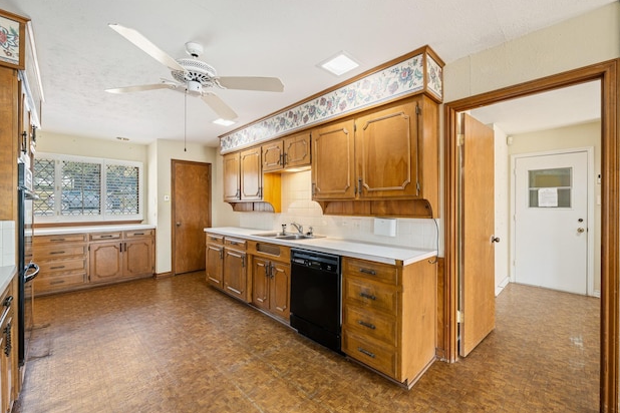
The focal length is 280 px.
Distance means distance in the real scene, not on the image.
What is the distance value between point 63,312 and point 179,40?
3536 millimetres

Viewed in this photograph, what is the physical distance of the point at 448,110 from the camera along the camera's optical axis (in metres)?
2.36

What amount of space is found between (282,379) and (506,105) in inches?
142

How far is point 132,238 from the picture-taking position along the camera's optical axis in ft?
15.9

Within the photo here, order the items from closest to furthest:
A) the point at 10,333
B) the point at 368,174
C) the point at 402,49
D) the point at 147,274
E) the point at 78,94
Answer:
the point at 10,333
the point at 402,49
the point at 368,174
the point at 78,94
the point at 147,274

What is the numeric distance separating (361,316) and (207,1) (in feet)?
7.85

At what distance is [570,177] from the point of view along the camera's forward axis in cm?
404

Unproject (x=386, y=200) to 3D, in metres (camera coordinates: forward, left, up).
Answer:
(2.73, -0.75, 0.05)

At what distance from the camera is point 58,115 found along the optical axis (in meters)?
3.75

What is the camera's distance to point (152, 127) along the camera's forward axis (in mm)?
4337

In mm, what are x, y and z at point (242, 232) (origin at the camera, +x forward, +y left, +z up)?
(4091, 989, -374)

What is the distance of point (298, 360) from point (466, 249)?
173 cm

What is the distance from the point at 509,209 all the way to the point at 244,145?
4384mm

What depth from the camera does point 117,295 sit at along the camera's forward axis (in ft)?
13.5

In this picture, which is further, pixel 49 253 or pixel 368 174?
pixel 49 253

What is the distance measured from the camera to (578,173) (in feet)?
13.0

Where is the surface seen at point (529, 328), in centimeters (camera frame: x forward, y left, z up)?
(290, -229, -128)

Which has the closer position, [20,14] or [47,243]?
[20,14]

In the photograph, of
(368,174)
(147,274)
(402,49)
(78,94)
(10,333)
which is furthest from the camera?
(147,274)

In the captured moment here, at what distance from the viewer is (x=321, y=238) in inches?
133

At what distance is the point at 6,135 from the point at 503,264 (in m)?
5.70

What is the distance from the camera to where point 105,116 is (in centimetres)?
379

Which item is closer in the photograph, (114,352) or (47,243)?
(114,352)
